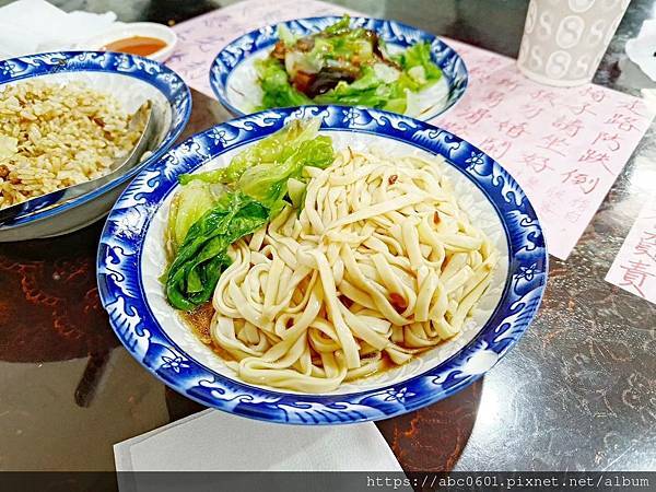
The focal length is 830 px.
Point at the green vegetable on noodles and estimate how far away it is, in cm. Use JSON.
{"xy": [236, 207], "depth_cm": 40.3}
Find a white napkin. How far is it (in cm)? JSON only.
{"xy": [254, 447], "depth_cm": 35.8}
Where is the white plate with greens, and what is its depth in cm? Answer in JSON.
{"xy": [339, 67], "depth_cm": 56.4}
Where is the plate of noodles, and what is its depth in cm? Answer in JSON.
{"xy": [320, 264], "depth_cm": 37.0}
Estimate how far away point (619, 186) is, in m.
0.502
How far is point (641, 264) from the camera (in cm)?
44.8
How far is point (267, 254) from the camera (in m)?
0.403
